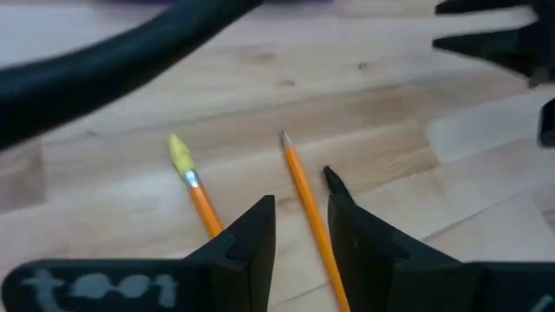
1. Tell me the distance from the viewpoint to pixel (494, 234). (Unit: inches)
approx. 8.5 in
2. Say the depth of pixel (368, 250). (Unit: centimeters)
approx. 7.0 cm
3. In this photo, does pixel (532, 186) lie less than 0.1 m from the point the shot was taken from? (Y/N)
N
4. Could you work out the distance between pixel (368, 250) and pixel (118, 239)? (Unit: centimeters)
approx. 13.0 cm
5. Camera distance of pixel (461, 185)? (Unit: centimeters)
approx. 22.5 cm
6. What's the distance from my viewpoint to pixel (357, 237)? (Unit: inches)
approx. 3.0 in
